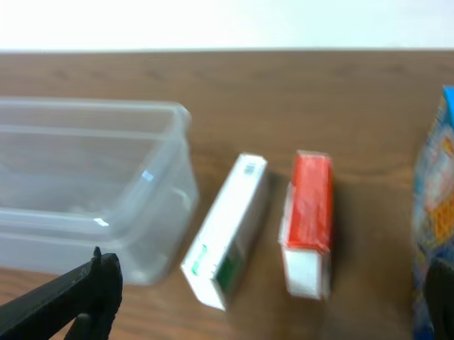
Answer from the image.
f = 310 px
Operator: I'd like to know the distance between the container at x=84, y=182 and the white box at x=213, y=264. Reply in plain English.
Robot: 232 mm
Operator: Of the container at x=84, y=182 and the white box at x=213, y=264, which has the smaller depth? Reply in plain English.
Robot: The white box is in front.
